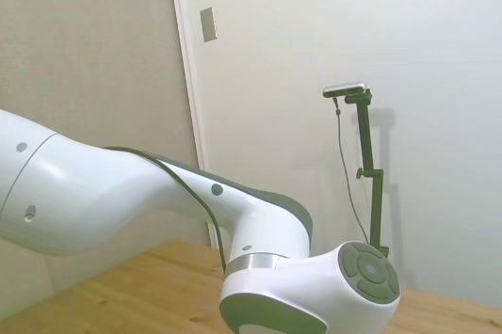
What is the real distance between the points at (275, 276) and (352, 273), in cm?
7.2
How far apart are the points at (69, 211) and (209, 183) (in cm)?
16.2
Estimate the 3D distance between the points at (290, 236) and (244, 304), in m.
0.095
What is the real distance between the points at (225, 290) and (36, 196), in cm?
20.0
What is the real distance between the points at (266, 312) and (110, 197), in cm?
18.1
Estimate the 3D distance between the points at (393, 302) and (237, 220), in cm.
18.7
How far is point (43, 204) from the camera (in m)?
0.300
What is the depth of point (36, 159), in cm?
30.4
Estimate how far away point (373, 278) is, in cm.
34.6
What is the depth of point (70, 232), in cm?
31.4
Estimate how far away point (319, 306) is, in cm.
35.4
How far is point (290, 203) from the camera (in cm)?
44.4
